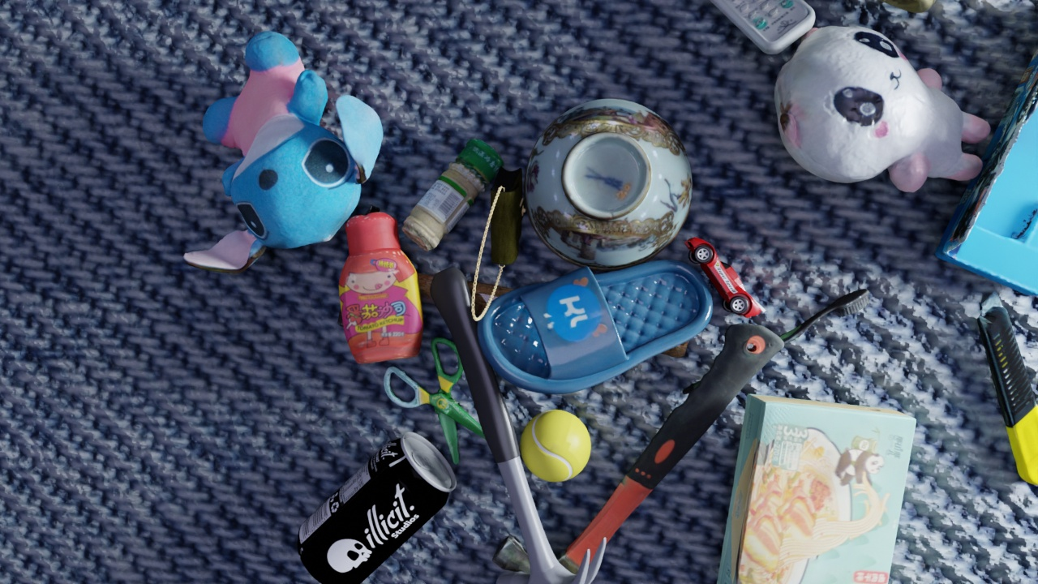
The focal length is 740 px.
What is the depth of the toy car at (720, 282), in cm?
67.2
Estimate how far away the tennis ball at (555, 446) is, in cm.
68.6
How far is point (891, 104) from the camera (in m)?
0.567
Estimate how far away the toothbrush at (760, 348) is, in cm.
68.2
